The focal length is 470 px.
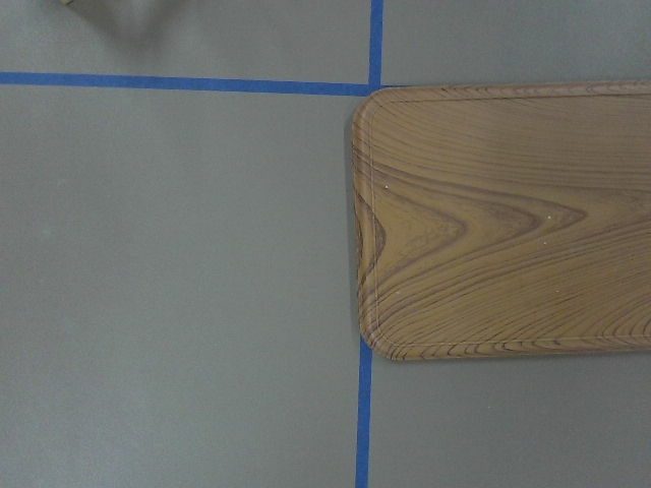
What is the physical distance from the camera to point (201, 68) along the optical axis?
0.386 m

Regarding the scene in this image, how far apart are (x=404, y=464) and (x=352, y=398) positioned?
0.067 meters

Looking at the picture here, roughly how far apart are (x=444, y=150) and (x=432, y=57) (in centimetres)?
8.1

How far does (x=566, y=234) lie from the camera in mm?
374

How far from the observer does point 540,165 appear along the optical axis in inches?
14.75

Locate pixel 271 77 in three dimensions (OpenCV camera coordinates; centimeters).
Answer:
(-4.5, -13.8, 38.6)

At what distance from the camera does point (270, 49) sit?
1.269 ft

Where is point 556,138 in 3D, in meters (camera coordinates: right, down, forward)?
(0.183, -0.086, 0.375)

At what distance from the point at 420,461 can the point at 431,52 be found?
0.332 metres

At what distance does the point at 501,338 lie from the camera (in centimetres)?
37.2

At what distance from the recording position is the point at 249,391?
0.380 m

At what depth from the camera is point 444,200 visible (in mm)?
373

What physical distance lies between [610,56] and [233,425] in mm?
431

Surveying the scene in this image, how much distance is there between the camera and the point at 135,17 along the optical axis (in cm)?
38.6

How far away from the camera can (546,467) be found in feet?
1.249

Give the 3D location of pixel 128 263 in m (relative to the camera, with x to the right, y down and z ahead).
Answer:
(-0.159, 0.014, 0.382)

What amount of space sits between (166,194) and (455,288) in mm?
243

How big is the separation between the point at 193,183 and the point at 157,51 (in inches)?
4.43
